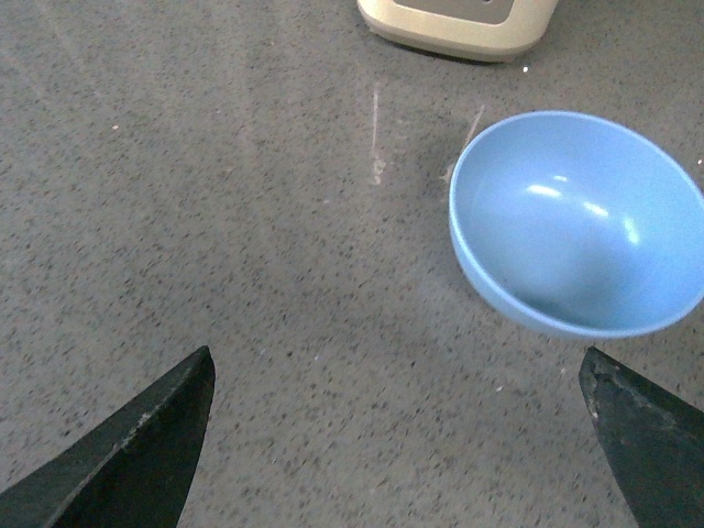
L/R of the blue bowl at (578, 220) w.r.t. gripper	right
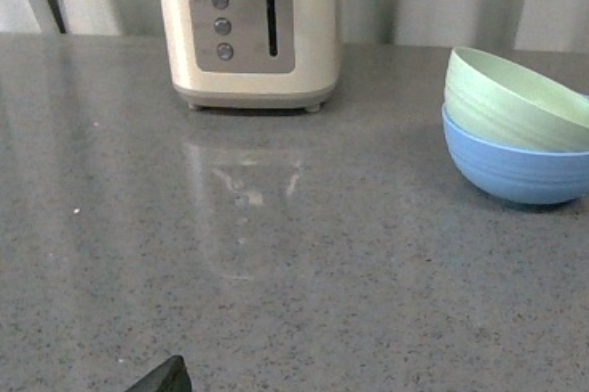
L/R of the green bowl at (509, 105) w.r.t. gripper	right
